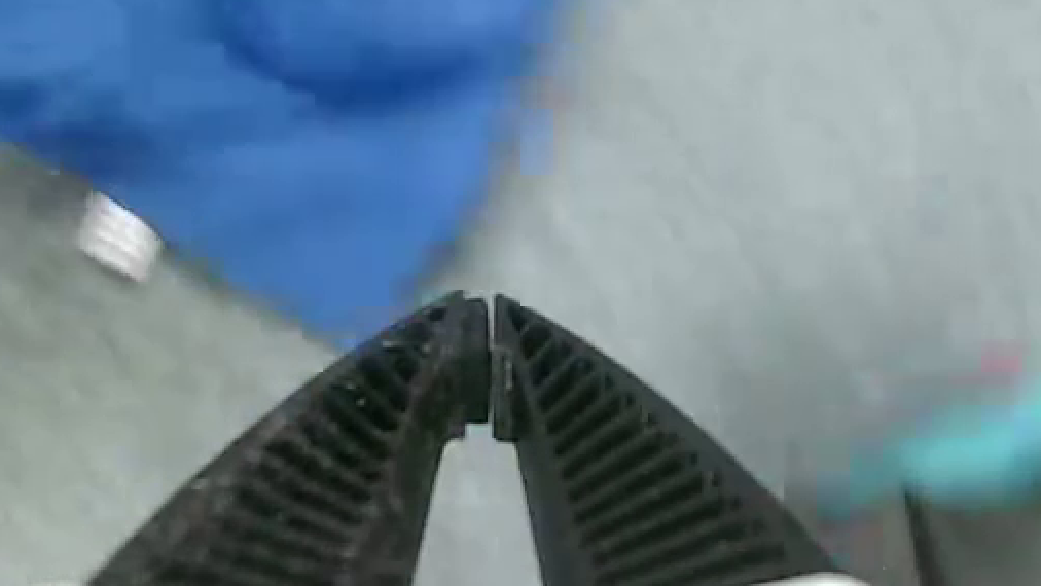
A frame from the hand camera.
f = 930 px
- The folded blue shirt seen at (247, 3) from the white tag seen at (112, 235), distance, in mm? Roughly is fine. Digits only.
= 71
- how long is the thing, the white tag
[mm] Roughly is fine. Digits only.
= 21
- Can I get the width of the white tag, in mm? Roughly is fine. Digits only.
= 15
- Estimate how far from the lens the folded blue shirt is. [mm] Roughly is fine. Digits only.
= 250
